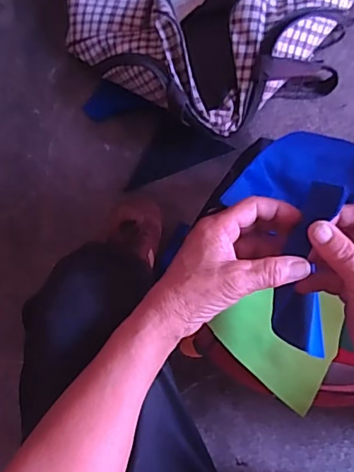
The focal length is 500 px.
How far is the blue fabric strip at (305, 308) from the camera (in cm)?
39.5
